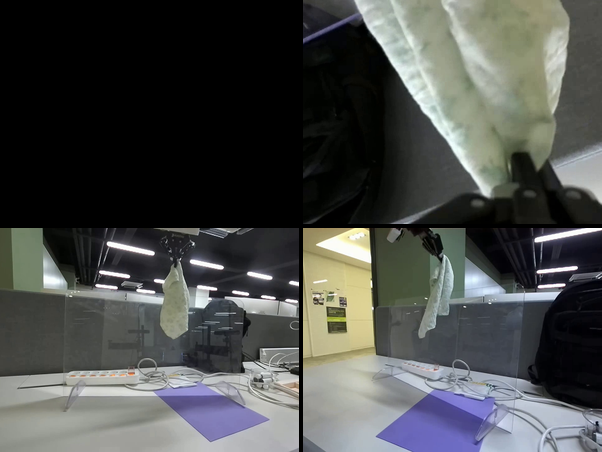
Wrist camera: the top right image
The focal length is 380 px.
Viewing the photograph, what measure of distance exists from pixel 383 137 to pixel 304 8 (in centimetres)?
27.2

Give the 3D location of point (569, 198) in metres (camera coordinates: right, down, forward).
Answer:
(0.039, 0.029, 0.123)

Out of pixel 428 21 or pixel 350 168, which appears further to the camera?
pixel 350 168

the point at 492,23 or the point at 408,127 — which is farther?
the point at 408,127

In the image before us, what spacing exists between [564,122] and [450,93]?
42.2 centimetres

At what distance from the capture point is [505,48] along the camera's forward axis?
17.3 centimetres

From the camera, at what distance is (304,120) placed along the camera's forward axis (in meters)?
0.672

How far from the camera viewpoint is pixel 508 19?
0.177m

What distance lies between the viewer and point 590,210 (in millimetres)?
114

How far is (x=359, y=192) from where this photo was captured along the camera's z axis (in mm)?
609

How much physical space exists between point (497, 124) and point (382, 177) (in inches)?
22.70

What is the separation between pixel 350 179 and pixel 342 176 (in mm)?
13

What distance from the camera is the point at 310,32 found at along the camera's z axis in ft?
2.302

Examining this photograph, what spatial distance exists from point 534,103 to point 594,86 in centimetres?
42.6

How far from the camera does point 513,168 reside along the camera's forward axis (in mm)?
155

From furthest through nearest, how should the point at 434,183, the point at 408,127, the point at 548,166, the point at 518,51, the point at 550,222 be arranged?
the point at 408,127 → the point at 434,183 → the point at 518,51 → the point at 548,166 → the point at 550,222

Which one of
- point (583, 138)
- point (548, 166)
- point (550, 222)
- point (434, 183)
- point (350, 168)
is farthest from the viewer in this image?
point (434, 183)

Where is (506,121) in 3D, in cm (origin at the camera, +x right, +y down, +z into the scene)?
(2.5, 0.4, 17.1)

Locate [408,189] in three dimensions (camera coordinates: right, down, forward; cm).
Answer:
(-7.9, 14.1, 67.5)

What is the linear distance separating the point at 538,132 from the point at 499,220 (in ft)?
0.186

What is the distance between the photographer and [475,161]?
0.562 ft

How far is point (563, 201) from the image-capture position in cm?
12.2

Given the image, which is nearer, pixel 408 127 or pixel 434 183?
pixel 434 183
